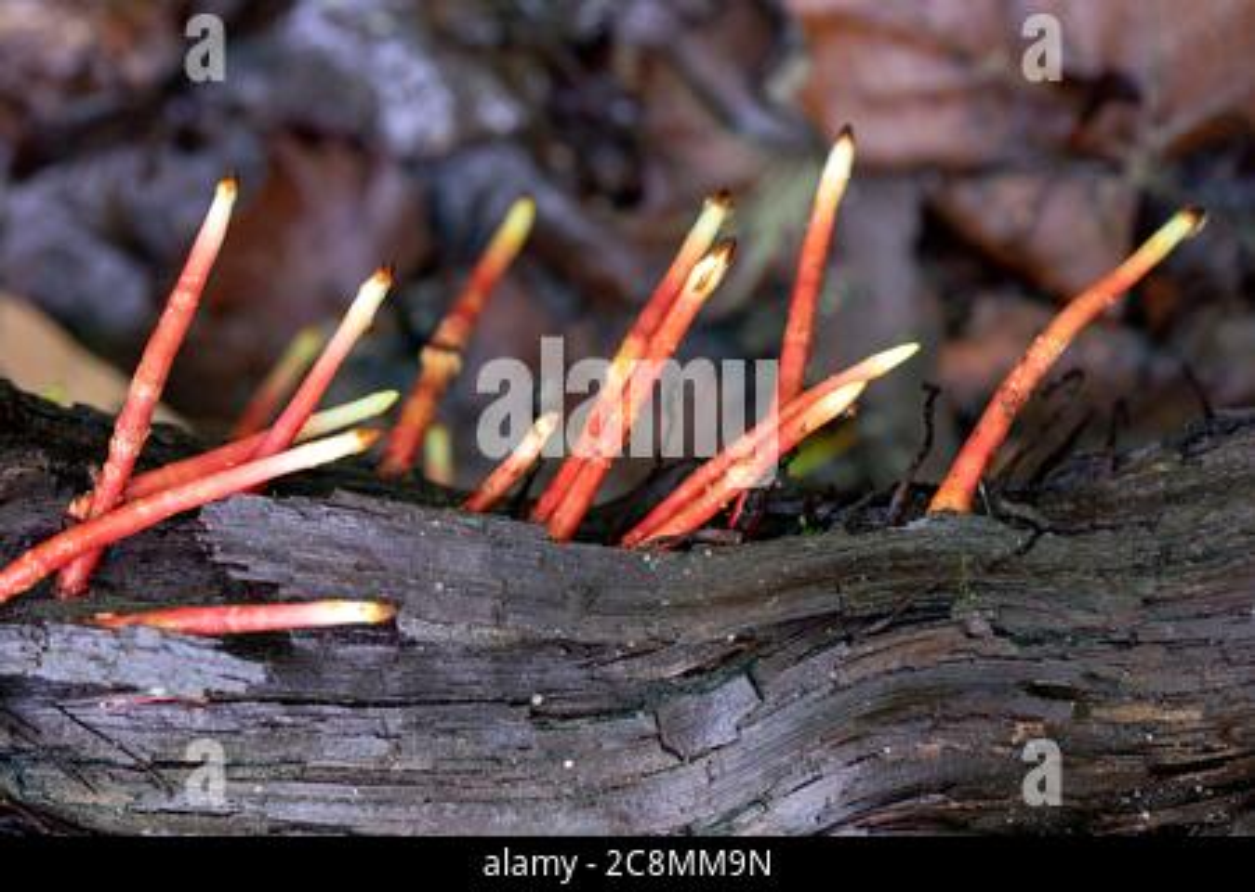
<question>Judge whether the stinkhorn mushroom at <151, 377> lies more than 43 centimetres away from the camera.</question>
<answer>No</answer>
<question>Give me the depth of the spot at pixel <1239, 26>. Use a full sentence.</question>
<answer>From where the picture was taken, the spot at pixel <1239, 26> is about 42.5 centimetres away.</answer>
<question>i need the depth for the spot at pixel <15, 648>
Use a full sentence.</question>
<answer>The spot at pixel <15, 648> sits 30.5 centimetres from the camera.</answer>
